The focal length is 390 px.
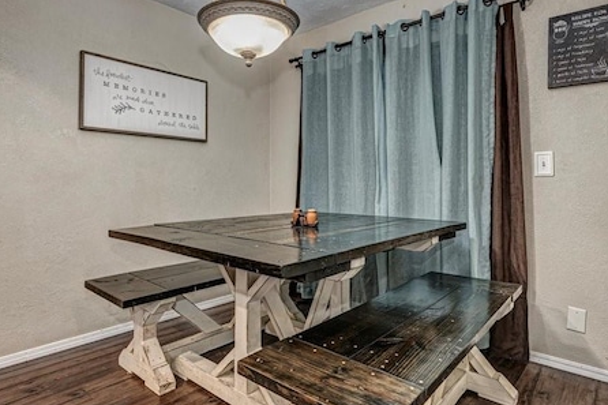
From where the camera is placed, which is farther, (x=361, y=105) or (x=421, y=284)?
(x=361, y=105)

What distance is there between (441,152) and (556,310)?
1034 mm

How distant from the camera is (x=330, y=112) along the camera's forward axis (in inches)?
115

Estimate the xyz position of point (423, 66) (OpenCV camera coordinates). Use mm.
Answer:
(738, -852, 2416)

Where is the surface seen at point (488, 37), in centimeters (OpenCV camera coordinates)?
(104, -93, 219)

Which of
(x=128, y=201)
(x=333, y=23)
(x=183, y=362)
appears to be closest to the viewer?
(x=183, y=362)

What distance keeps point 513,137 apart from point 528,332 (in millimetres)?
1062

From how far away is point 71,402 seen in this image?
5.78ft

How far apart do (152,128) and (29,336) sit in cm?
142

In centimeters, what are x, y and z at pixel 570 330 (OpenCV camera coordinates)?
(137, 65, 212)

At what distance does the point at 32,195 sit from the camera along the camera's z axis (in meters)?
2.15

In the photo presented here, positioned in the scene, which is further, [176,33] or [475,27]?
[176,33]

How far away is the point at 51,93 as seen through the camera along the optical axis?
2.20 m

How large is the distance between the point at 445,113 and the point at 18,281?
2.61m

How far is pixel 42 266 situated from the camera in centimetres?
221

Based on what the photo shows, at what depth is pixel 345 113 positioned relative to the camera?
2.87 m

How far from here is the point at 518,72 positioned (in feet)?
7.18

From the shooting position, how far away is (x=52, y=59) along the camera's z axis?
2.19m

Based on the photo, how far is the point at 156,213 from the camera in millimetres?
2713

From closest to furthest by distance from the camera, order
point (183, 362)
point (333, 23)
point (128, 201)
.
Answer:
point (183, 362), point (128, 201), point (333, 23)

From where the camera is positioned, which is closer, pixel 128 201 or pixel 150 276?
pixel 150 276

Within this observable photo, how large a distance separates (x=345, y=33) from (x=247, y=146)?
1.21 meters

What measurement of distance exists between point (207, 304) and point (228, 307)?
16 centimetres
